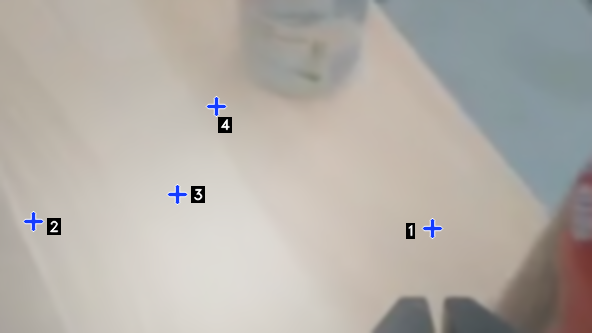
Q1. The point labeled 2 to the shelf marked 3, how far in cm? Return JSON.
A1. {"result_cm": 5.7}

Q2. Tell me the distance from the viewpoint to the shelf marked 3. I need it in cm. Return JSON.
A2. {"result_cm": 31.9}

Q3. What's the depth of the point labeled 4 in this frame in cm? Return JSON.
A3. {"result_cm": 34.4}

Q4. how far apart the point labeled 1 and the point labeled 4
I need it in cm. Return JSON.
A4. {"result_cm": 11.2}

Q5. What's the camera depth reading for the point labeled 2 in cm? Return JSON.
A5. {"result_cm": 31.1}

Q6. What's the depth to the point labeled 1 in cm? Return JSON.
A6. {"result_cm": 31.0}

